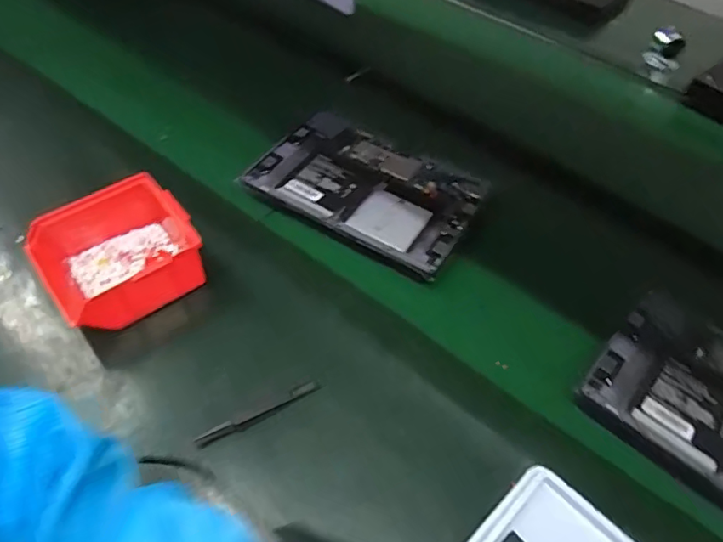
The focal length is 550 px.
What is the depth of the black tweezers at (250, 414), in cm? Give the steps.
Edges: (195, 444), (318, 383)
Actual size parallel to the image plane ≈ 11.9 cm
Apparent size = √((318 - 195)² + (444 - 383)²) = 137 px
Depth = focal length × actual size / apparent size = 550 × 11.9 / 137 = 47.8 cm
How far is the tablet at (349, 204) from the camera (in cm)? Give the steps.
Edges: (279, 141), (463, 236)
Actual size parallel to the image plane ≈ 24.5 cm
Apparent size = √((463 - 279)² + (236 - 141)²) = 207 px
Depth = focal length × actual size / apparent size = 550 × 24.5 / 207 = 65.1 cm
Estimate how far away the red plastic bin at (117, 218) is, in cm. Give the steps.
Edges: (46, 290), (189, 214)
Actual size parallel to the image plane ≈ 15.9 cm
Apparent size = √((189 - 46)² + (290 - 214)²) = 162 px
Depth = focal length × actual size / apparent size = 550 × 15.9 / 162 = 54.0 cm
